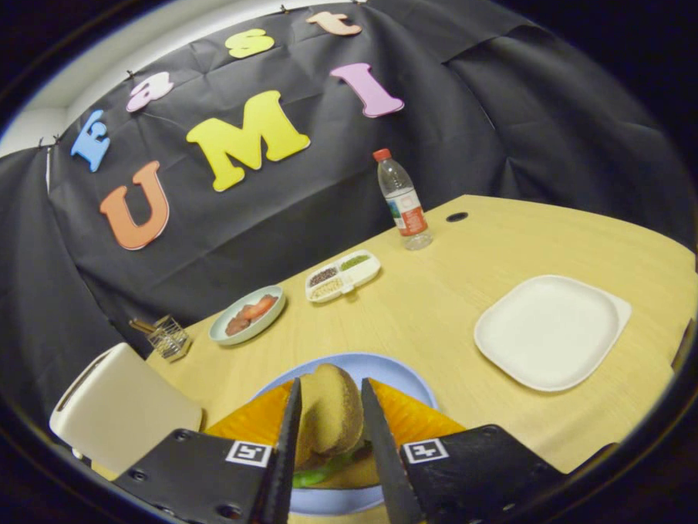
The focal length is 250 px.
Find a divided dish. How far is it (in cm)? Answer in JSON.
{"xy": [343, 275], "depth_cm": 50.9}
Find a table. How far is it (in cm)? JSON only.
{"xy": [453, 297], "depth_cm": 31.4}
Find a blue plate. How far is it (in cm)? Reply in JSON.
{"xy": [399, 374], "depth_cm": 20.6}
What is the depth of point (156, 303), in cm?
75.0
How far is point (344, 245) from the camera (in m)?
0.81
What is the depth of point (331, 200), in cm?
75.1
